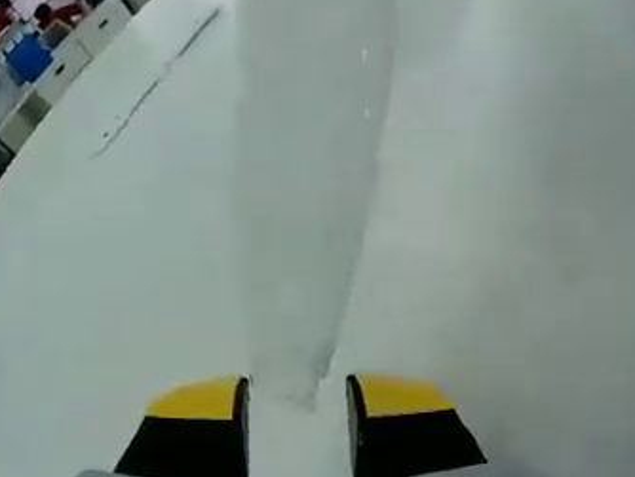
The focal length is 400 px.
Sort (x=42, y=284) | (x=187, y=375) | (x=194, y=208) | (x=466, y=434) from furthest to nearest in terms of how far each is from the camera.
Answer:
(x=42, y=284) > (x=194, y=208) > (x=187, y=375) > (x=466, y=434)

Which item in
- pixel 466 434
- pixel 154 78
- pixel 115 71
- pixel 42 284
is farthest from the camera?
pixel 115 71

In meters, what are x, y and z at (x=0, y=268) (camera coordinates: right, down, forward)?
(-0.442, 0.057, 0.438)

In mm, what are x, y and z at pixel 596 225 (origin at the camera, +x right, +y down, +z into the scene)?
(120, -2, 143)

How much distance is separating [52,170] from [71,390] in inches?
16.95

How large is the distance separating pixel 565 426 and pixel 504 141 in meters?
0.139

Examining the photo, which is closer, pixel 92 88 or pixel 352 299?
pixel 352 299

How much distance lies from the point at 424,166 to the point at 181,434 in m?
0.172

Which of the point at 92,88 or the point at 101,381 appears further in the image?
the point at 92,88

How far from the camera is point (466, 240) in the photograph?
6.76 inches

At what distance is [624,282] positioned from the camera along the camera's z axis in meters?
0.126

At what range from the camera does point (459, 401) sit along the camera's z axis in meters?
0.138

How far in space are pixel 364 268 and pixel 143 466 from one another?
0.140 metres

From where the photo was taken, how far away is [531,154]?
0.575ft

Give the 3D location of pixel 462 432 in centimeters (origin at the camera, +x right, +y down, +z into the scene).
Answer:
(3.2, 4.3, 7.7)

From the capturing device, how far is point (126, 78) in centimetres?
57.1

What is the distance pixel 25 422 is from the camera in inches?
9.59

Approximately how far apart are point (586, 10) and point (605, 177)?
0.481ft

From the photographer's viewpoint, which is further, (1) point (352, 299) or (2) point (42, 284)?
(2) point (42, 284)

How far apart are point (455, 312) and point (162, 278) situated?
0.612 ft

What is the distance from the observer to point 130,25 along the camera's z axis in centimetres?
88.0

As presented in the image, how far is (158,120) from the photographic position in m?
0.399

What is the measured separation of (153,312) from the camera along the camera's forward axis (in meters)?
0.242
